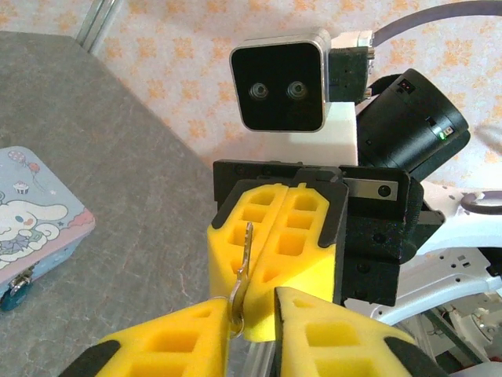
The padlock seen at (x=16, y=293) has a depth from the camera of 0.299 m.
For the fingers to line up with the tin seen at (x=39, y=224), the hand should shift 0.215 m to the left.
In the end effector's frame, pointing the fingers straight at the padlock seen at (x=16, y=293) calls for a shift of 0.230 m to the left and 0.150 m down.
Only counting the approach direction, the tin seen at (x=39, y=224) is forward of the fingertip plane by 0.192 m.
